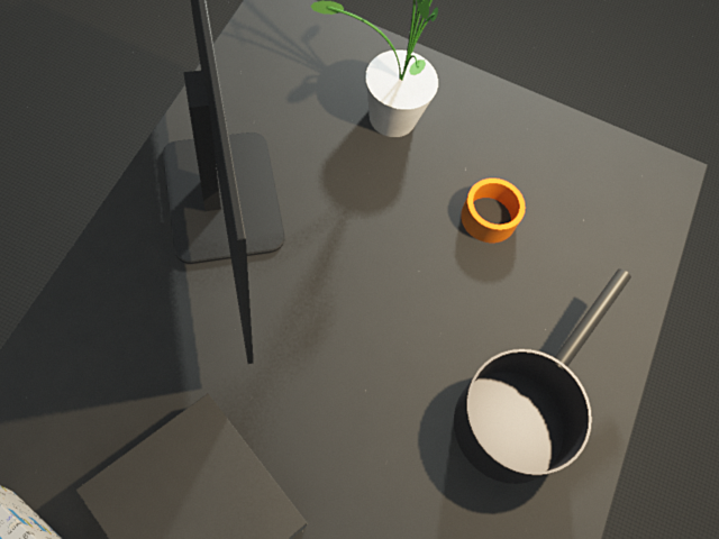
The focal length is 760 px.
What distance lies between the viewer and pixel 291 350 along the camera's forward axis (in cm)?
112.1

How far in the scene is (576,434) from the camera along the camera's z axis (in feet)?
3.47

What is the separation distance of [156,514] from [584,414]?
1.902ft

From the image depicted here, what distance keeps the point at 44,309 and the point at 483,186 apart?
0.70 meters

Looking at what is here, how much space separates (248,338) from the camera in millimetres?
931

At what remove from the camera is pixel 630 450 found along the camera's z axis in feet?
6.83

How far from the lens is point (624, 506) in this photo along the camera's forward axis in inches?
79.48

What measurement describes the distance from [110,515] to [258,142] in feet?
2.02

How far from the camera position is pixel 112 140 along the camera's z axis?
7.563 feet

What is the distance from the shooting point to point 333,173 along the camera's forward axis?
49.34 inches

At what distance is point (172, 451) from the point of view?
0.99m

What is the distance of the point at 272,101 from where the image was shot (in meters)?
1.30

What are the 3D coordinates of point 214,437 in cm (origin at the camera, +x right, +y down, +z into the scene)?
(-19.2, 22.1, 100.4)

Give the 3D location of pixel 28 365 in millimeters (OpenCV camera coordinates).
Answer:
(-466, 135, 1071)

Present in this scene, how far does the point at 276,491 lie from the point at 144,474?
0.17m

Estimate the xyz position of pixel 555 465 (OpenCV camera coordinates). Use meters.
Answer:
(0.272, 0.272, 1.062)

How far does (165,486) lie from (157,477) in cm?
1.6
